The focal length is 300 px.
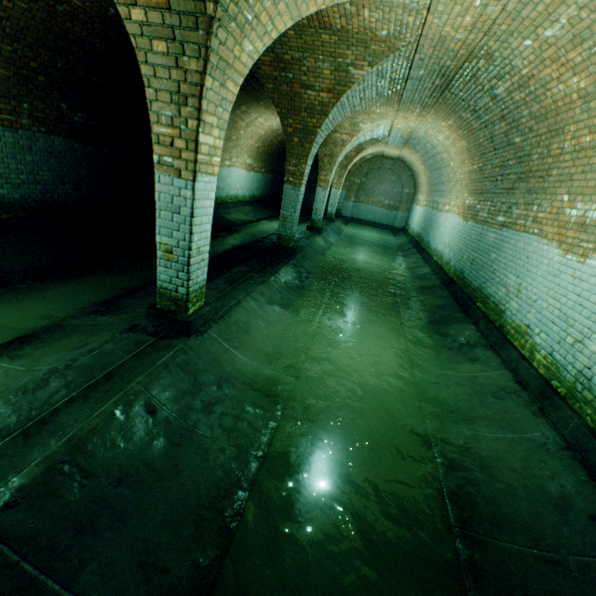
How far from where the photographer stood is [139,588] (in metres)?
1.75

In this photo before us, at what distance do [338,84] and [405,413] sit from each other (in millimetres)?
6214

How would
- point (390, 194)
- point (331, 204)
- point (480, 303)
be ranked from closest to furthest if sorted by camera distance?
point (480, 303)
point (331, 204)
point (390, 194)

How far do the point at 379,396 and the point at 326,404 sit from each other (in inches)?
33.0

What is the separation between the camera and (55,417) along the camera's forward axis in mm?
2305

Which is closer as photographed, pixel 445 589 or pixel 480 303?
pixel 445 589

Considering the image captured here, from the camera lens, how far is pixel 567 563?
225 centimetres

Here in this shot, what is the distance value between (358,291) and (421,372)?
12.1 feet

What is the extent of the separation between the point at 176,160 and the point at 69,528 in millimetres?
3058

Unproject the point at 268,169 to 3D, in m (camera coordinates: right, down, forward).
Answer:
(-1.89, -8.31, 19.20)

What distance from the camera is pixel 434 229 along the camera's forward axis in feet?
39.5

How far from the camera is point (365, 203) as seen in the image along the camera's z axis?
849 inches

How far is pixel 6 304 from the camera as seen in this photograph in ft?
14.5

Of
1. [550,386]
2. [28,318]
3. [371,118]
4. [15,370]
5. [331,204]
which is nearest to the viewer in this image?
[15,370]

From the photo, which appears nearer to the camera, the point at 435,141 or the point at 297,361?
the point at 297,361

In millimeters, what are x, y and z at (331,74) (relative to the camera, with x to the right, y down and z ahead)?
(650, -4407, 5863)

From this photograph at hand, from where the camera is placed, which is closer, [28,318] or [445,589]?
[445,589]

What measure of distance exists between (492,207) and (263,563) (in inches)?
309

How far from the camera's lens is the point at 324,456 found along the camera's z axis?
301 centimetres

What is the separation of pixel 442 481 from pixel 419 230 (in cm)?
1415

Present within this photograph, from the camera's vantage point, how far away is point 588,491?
8.77 feet

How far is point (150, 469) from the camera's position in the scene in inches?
91.4

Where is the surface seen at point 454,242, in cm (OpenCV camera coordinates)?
(476, -168, 905)
